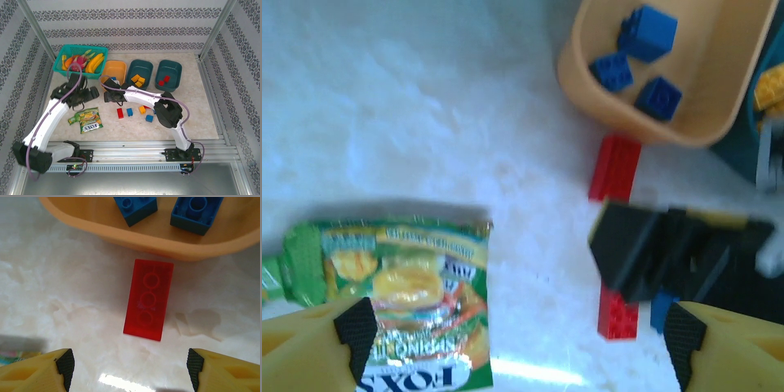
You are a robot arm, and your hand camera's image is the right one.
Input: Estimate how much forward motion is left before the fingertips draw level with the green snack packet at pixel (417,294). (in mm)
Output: 118 mm.
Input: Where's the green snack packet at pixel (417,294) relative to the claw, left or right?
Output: Left.
